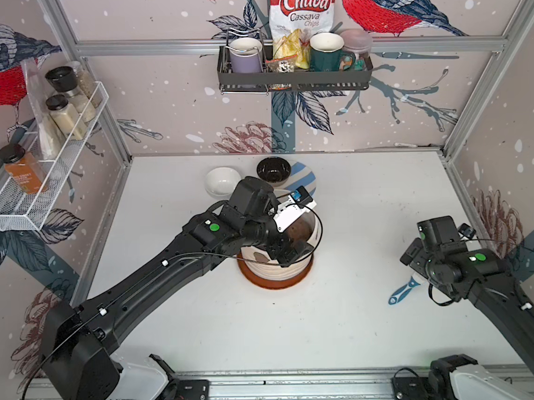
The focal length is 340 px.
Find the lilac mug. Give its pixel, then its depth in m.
(246, 54), 0.814 m
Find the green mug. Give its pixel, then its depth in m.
(325, 53), 0.811 m
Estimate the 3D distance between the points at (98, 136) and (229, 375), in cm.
83.1
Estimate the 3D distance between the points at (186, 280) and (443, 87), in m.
1.020
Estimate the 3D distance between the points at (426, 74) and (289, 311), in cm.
82.6
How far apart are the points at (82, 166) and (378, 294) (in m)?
0.921
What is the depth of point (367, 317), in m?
0.866
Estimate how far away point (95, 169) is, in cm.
110.2
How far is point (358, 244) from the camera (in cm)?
99.2
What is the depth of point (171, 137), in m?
1.229
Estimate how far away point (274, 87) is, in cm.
89.3
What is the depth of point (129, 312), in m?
0.438
